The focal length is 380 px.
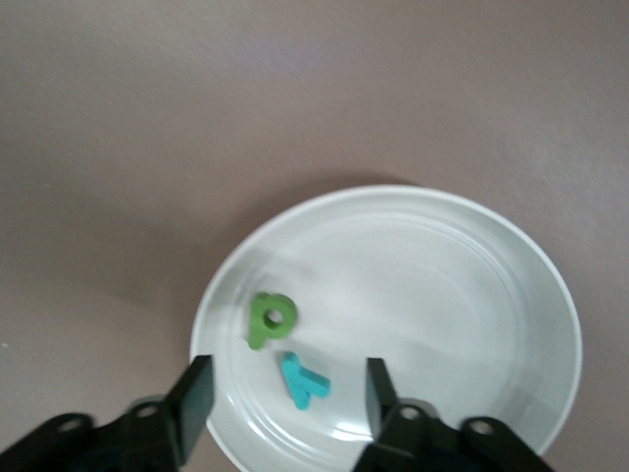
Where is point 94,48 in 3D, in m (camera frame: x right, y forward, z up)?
(-0.106, 0.180, 0.090)

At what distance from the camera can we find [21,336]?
0.739 ft

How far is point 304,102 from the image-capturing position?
0.184 meters

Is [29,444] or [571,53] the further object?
[571,53]

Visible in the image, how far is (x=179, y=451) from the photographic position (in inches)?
4.58

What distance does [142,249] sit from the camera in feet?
0.682

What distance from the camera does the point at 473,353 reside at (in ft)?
0.696

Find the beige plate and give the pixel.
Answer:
(472,296)

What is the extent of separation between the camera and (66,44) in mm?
179

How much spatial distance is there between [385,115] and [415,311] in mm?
104

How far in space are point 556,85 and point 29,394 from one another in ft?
1.133

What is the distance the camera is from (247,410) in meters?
0.220

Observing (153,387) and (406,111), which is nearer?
(406,111)

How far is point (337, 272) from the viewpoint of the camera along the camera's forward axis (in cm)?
20.2

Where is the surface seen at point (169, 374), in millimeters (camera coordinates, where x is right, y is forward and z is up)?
(-90, 230, -83)

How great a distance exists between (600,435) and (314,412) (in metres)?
0.176

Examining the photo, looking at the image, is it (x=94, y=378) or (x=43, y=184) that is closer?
(x=43, y=184)

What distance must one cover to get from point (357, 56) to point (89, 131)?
0.453ft
